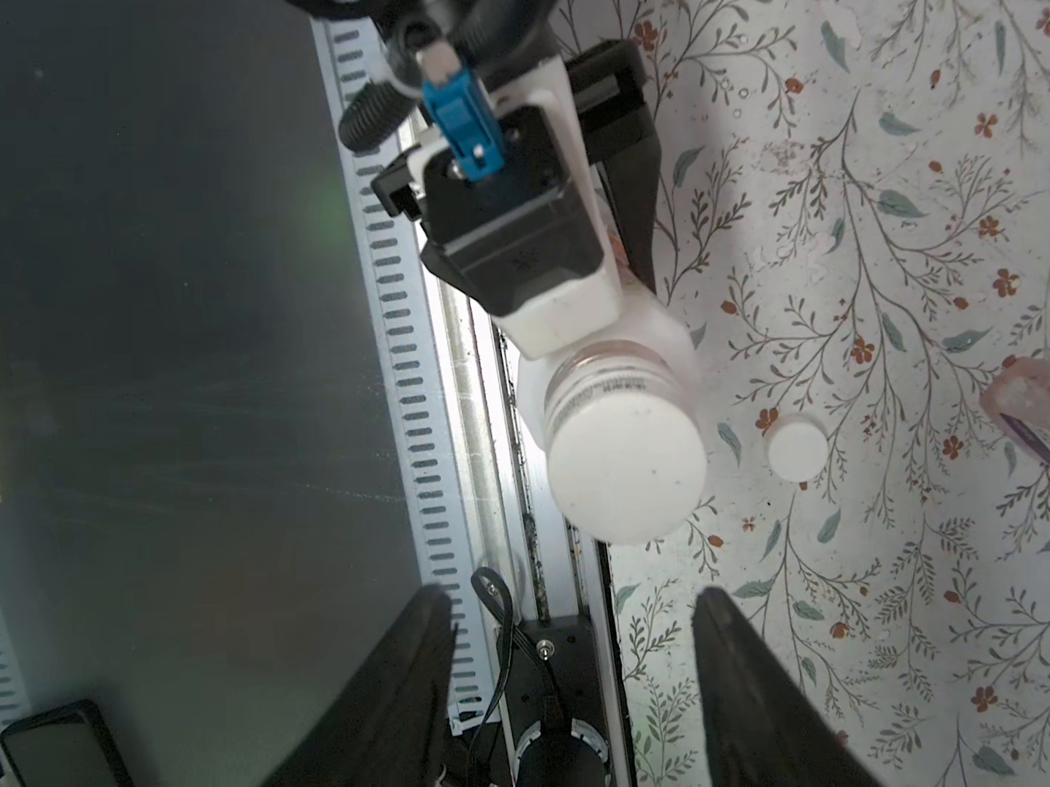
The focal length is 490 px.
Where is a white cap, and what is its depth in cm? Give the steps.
Position in the image: (799, 450)
Edges: (794, 415), (800, 481)
Size in pixels = √((800 − 794)² + (481 − 415)²) = 66 px
Actual size ≈ 4.3 cm
Distance from the camera = focal length × actual size ÷ size in pixels = 490 × 4.3 ÷ 66 = 31.9 cm
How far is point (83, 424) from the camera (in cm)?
35.7
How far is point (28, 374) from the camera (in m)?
0.354
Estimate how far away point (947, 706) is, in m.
0.355
